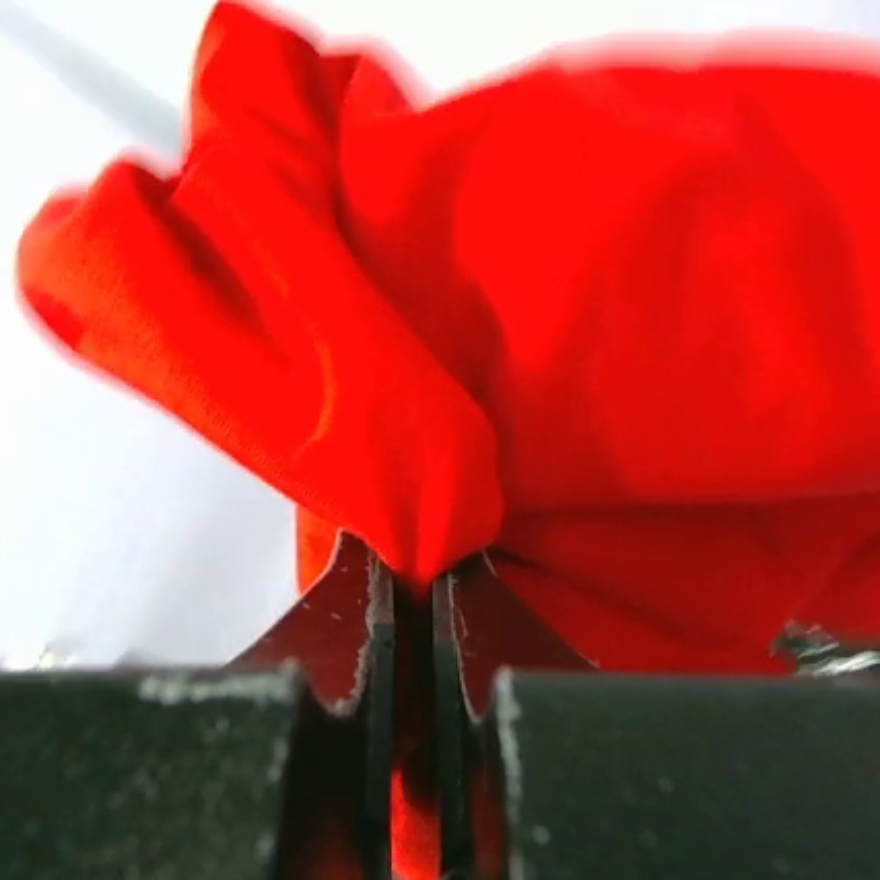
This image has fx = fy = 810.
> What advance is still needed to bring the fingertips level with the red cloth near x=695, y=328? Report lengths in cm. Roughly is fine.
3 cm forward.
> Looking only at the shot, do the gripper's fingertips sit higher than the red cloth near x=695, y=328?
No.
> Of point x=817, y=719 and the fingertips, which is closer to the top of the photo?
The fingertips are closer to the top edge than point x=817, y=719.
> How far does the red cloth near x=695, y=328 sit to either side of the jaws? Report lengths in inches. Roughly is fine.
About 2 in right.
